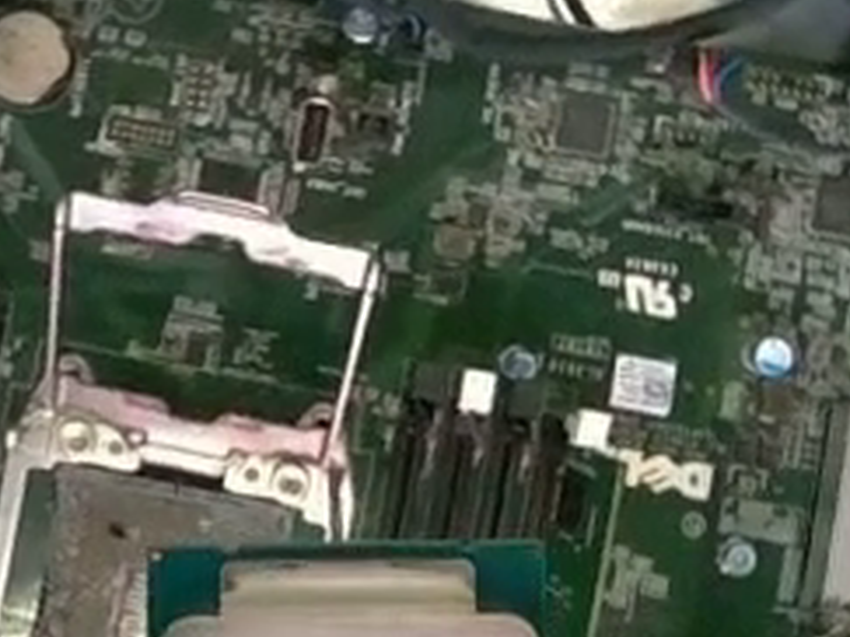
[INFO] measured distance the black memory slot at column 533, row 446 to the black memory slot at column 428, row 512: 1.0in
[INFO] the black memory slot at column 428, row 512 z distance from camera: 11.6in
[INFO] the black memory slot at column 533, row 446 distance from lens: 11.6in
